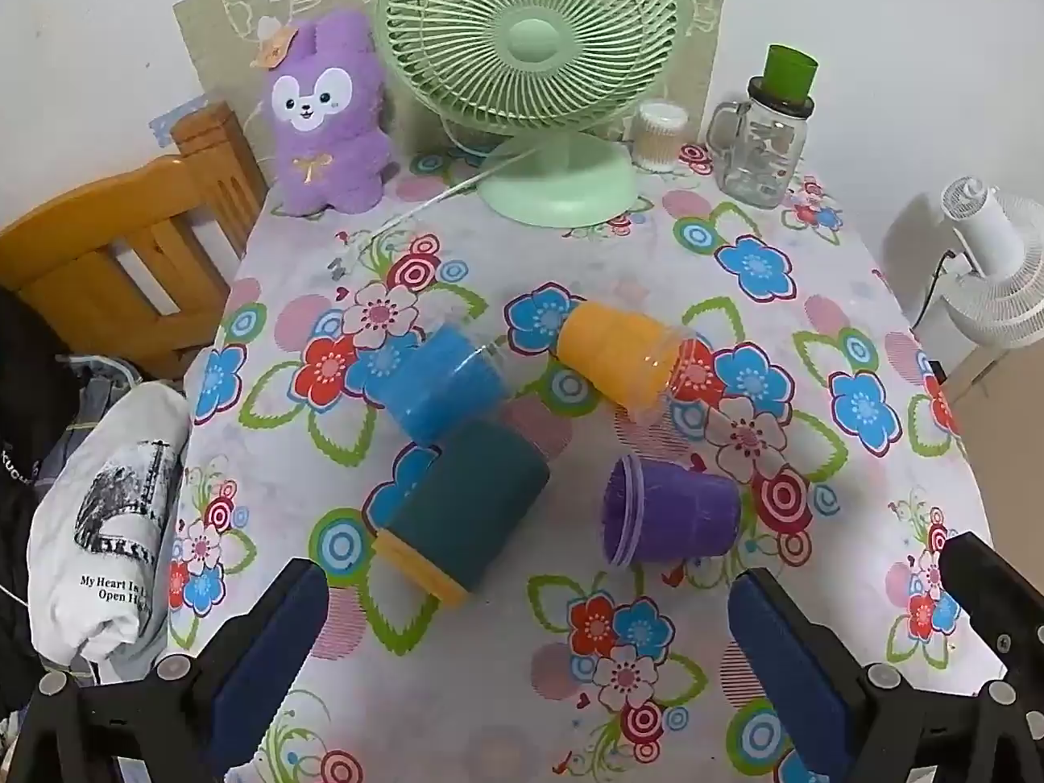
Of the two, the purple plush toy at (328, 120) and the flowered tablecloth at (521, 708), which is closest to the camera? flowered tablecloth
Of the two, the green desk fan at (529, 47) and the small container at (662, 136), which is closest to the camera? green desk fan
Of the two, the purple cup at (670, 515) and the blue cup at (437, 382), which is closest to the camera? purple cup
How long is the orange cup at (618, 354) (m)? 0.086
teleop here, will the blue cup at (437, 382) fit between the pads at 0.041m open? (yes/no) no
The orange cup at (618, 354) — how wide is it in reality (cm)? 6.1
